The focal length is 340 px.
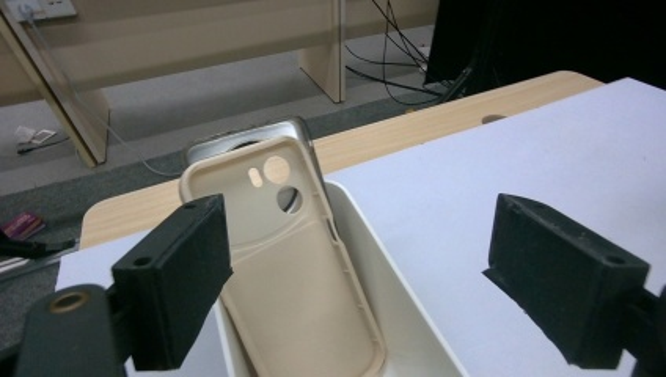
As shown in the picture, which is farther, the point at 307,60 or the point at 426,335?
the point at 307,60

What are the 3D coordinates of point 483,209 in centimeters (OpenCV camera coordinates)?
(15.3, 2.1, 34.6)

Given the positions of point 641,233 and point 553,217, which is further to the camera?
point 641,233

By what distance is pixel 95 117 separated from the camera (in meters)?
1.64

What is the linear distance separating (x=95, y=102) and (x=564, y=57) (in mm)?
2093

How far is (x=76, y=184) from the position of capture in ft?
4.80

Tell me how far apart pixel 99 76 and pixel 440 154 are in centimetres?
148.8

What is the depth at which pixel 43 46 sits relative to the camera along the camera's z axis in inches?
48.56

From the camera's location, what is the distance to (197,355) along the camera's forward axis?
0.816 feet

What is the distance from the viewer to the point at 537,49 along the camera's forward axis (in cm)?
124.8

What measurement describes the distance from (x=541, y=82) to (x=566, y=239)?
632 millimetres

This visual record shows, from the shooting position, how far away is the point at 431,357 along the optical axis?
16.3 cm

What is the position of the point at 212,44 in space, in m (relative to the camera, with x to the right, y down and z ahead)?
(-0.512, -0.618, 1.453)

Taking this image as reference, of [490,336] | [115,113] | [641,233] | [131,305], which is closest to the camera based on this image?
[131,305]

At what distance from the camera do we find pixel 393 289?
0.610 ft

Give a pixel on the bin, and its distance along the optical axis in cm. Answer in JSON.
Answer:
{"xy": [385, 266], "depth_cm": 18.9}

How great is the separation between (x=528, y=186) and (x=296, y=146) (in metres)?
0.28

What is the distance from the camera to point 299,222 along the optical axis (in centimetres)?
22.3

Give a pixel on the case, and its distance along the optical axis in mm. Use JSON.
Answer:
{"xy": [291, 266], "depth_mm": 219}
